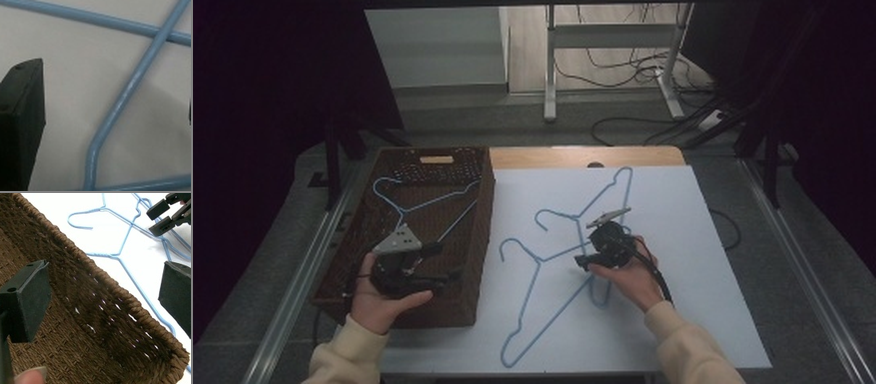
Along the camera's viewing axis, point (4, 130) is 6.8 centimetres out.
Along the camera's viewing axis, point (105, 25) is 13.7 centimetres out.
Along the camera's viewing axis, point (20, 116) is 6.8 centimetres out.
